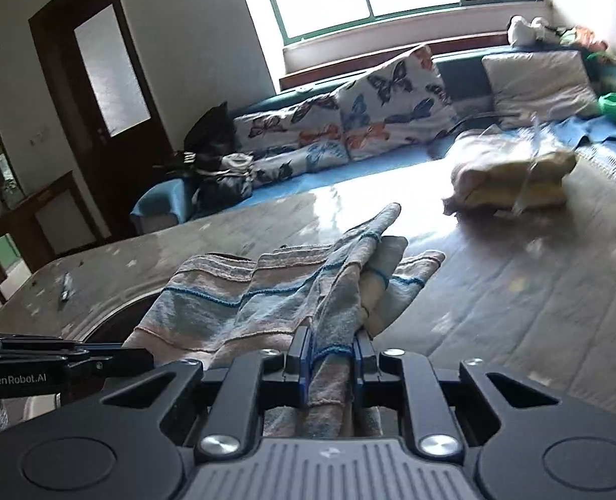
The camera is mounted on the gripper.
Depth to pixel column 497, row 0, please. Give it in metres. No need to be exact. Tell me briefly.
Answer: About 2.1 m.
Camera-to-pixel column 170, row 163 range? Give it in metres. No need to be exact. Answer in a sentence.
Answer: The camera is 1.8 m from pixel column 170, row 163.
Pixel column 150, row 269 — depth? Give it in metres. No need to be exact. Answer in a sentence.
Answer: Pixel column 150, row 269 sits about 0.6 m away.
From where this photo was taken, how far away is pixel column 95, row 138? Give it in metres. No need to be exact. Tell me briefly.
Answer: Roughly 2.6 m.
